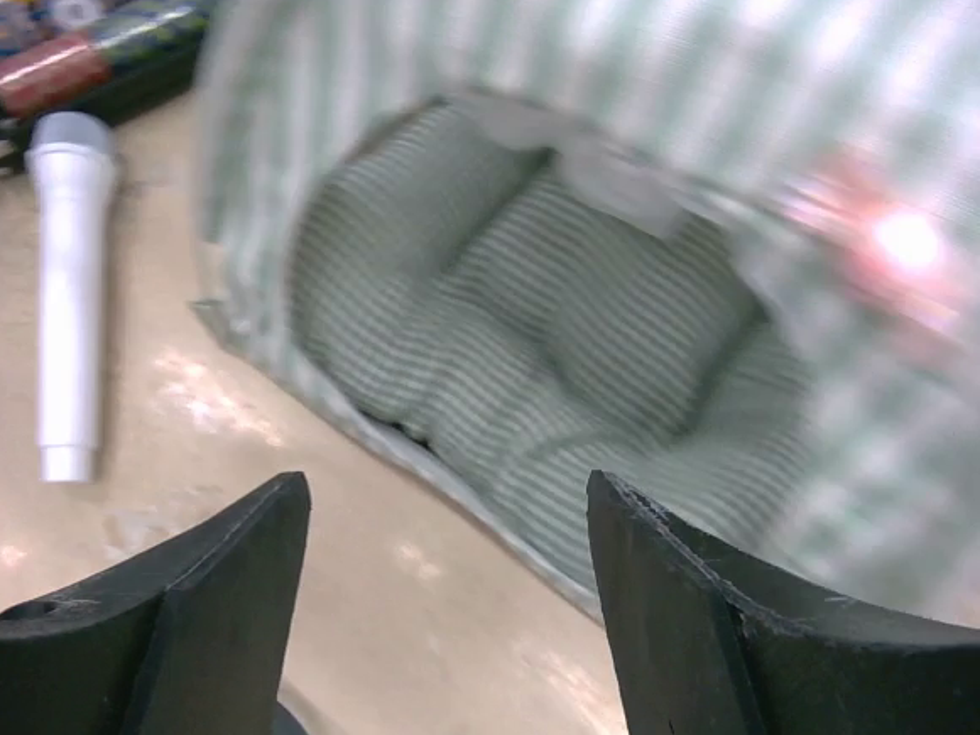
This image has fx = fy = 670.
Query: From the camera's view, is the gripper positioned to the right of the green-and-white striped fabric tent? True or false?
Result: False
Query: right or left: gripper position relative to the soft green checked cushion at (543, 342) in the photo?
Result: Left
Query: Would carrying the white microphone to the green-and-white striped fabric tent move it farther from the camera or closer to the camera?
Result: Closer
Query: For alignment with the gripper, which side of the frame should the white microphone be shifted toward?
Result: Right
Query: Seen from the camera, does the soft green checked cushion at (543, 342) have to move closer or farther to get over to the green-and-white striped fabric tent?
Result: Closer
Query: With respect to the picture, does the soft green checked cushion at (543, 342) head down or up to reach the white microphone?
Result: Up
